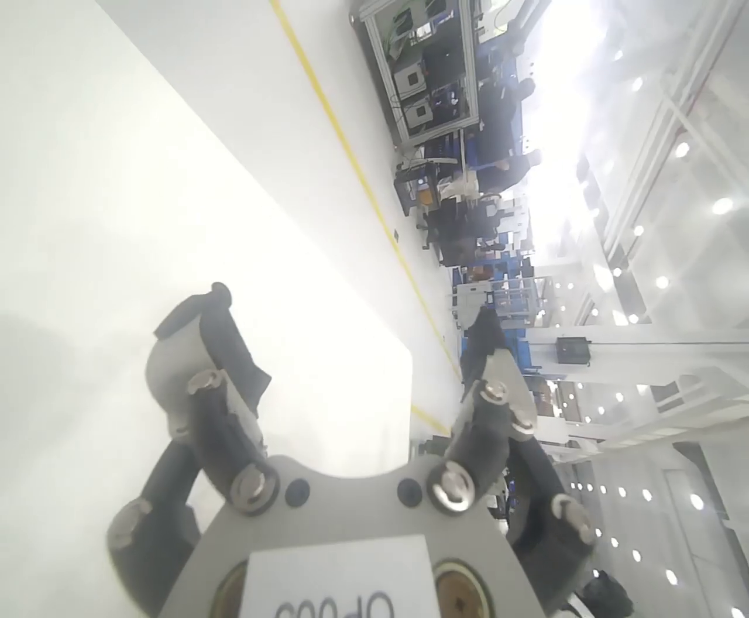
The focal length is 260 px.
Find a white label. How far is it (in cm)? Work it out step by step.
Position in the image: (378, 578)
Opposite edges: (247, 576), (432, 576)
Size in pixels = 432 - 247 = 185 px
Physical size ≈ 3.3 cm
Depth = focal length · physical size / size in pixels = 260 · 3.3 / 185 = 4.6 cm
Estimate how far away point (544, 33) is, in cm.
328.1
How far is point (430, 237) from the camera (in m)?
4.040
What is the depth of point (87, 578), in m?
0.185
